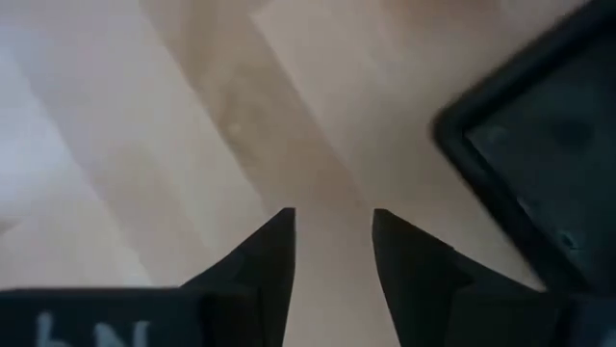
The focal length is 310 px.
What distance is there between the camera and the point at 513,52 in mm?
135

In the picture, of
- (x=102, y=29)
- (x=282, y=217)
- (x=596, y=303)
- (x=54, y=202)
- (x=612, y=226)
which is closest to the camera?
(x=596, y=303)

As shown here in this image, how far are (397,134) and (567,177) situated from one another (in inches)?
3.00

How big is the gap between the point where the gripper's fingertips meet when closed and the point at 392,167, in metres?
0.059

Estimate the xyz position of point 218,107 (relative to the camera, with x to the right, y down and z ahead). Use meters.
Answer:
(-0.049, -0.036, 0.169)

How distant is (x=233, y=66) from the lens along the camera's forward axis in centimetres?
16.4

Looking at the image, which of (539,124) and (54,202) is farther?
(54,202)

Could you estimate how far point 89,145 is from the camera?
191mm

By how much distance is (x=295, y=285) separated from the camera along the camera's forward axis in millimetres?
175

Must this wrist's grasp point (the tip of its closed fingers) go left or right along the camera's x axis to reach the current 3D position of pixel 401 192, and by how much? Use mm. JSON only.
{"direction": "right", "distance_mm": 36}

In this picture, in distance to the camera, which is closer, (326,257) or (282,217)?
(282,217)

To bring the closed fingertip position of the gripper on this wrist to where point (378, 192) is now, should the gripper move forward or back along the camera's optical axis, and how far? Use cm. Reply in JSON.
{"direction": "forward", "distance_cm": 4.8}

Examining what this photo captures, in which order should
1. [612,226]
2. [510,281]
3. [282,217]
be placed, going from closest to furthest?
[510,281] < [282,217] < [612,226]

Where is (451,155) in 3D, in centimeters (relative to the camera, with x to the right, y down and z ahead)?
(6.8, -0.9, 14.7)

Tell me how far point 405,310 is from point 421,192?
8.3 cm

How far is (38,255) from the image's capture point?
0.701 feet

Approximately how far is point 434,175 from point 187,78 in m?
0.139

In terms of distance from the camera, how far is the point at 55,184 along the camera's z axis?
201 mm

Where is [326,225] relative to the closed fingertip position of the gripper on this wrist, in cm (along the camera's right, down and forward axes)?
(0.0, 0.9, 5.6)

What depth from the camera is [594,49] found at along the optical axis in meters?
0.129

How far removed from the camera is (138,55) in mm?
175

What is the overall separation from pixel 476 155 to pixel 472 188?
1.6cm

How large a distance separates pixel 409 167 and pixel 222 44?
0.115 meters

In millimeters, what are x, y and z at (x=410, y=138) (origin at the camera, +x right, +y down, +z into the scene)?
(50, -17, 150)

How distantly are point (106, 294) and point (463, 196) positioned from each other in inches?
5.90

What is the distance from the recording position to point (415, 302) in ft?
0.245

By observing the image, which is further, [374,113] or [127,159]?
[127,159]
